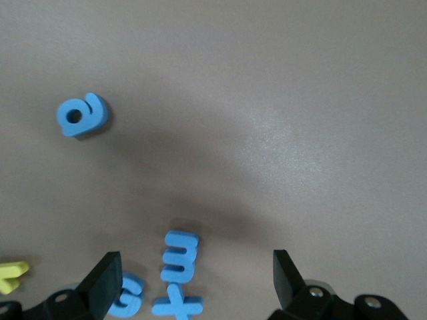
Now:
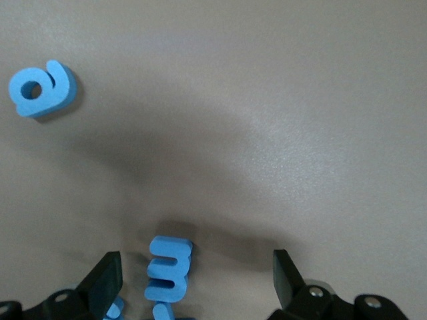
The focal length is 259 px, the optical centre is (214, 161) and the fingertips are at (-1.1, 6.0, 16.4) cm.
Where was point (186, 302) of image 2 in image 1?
[194, 283]
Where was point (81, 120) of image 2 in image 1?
[110, 137]
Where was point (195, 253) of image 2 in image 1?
[201, 244]
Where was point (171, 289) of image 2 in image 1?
[181, 272]
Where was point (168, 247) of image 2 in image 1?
[179, 239]
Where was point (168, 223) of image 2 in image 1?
[179, 220]
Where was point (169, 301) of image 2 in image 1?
[180, 281]
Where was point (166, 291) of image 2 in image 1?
[178, 274]
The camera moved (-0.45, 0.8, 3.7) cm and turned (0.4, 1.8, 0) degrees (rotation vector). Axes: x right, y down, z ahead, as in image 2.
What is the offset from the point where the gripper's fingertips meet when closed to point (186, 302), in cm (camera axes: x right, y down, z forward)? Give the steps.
In image 1: (194, 283)
Lens distortion: small
Corrected for the turn = (194, 283) rotated by (-0.4, -1.8, 0) degrees = (186, 286)
Disparity in y = 286 - 302 = -16 px
Pixels from centre = 286 - 161 = 125 px
Depth = (focal length * move down - pixels from centre * move ahead) / disparity = (259 * 0.8 - 125 * 3.7) / (-16) = (207.2 - 462.5) / (-16) = -255.3 / (-16) = 16.0 cm
Right of the camera ~ -1.8 cm
Down from the camera ~ 8.9 cm
From the fingertips = (right, down, depth) - fingertips = (-1.8, 8.9, 16.0) - (-1.1, 6.0, 16.4) = (-0.7, 2.9, -0.4) cm
Between the fingers? no
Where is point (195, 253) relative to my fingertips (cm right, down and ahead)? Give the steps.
In image 1: (201, 244)
Lens distortion: small
Corrected for the turn = (201, 244) rotated by (-0.4, -1.8, 0) degrees = (193, 246)
Disparity in y = 246 - 253 = -7 px, too small to triangulate
Depth ~ 15.2 cm
Right of the camera = (x - centre x) * depth / focal length = (195 - 214) * 15.2 / 259 = -1.1 cm
Down from the camera = (y - centre y) * depth / focal length = (253 - 161) * 15.2 / 259 = 5.4 cm
From the fingertips = (right, down, depth) - fingertips = (-1.1, 5.4, 15.2) - (-1.1, 6.0, 16.4) = (0.0, -0.6, -1.2) cm
Between the fingers? yes
